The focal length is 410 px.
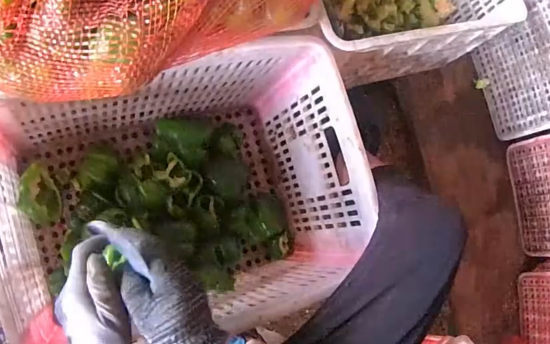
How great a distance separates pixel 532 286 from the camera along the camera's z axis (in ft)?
3.405

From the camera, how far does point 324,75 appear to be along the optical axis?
24.78 inches

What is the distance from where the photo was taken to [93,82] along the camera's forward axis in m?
0.370

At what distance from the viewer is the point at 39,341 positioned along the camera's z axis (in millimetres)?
480

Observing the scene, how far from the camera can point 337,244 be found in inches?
28.33

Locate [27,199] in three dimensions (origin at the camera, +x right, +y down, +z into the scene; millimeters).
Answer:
(-432, 51, 627)

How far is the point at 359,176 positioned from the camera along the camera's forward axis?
0.619 meters

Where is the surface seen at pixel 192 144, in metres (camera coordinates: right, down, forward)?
(-0.152, -0.052, 0.751)

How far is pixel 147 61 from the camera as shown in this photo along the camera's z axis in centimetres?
38.1

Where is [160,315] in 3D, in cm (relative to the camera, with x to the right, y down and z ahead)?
(-10.1, 13.0, 34.5)

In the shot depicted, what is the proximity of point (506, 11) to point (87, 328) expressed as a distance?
975mm

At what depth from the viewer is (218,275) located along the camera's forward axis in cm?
74.3

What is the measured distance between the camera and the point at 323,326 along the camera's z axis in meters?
0.465
